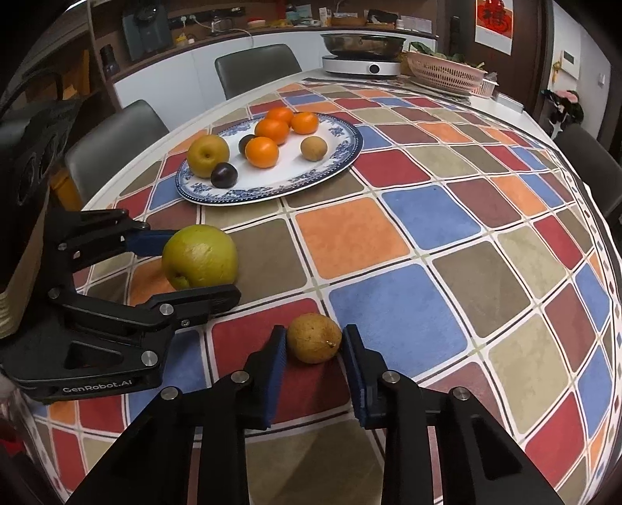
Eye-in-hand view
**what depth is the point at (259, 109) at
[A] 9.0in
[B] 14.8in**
[B] 14.8in

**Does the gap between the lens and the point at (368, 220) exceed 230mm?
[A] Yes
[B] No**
[B] No

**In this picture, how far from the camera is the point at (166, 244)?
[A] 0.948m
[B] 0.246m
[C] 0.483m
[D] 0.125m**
[D] 0.125m

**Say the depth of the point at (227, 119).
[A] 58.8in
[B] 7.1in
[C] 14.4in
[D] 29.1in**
[C] 14.4in

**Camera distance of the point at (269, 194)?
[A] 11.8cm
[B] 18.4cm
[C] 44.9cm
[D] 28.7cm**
[B] 18.4cm

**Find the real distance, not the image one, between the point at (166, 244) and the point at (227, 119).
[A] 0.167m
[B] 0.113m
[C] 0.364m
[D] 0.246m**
[C] 0.364m

